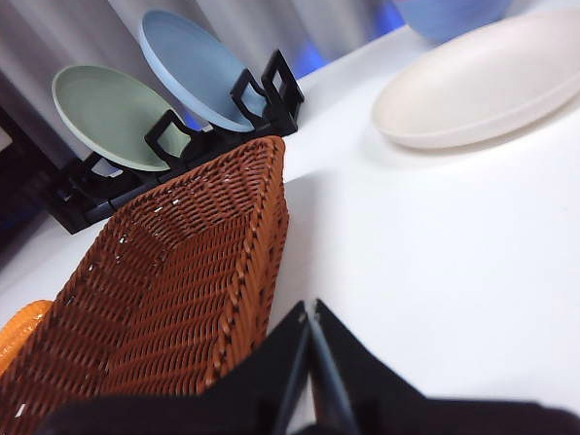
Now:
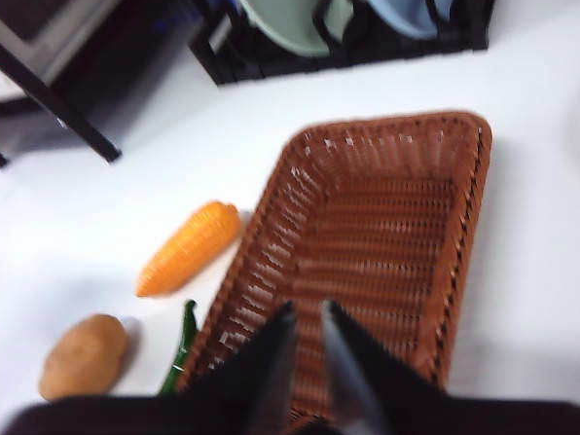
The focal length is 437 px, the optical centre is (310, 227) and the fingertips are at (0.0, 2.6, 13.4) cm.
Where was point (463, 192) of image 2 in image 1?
[259, 193]
